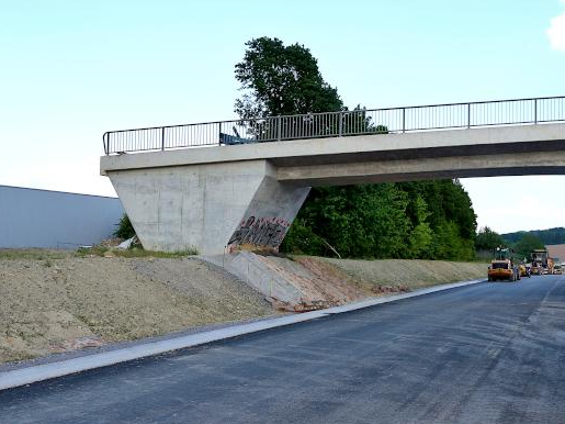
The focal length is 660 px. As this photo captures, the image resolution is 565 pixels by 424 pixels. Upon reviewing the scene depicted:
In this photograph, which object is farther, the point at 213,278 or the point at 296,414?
the point at 213,278

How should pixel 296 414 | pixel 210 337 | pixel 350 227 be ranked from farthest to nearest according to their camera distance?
pixel 350 227, pixel 210 337, pixel 296 414

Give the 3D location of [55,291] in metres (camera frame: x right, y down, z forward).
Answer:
(-5.85, 2.08, 17.96)

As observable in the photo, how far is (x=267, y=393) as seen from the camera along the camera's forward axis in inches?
376

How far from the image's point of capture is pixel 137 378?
36.6 feet

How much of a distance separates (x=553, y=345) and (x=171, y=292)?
12560 millimetres

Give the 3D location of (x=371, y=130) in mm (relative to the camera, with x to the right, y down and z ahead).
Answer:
(4005, -3678, 29302)

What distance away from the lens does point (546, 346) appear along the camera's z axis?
14.2 metres

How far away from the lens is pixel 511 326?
18242 millimetres

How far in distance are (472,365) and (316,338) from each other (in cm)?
511

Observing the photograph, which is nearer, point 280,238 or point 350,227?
point 280,238

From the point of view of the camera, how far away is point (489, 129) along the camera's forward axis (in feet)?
82.5

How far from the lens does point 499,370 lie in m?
11.1

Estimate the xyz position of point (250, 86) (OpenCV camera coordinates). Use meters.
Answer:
(-2.05, -8.41, 44.73)

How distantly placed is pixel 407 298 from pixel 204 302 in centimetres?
1379

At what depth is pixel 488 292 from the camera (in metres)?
38.0

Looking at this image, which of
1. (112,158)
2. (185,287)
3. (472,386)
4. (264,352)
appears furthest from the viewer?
(112,158)

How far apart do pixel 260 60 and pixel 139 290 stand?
2590 cm

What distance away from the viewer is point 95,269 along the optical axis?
70.9 ft

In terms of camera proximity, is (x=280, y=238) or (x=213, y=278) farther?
(x=280, y=238)

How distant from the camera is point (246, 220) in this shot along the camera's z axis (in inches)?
1188

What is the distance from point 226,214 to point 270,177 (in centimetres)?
258

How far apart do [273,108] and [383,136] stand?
17.4 metres
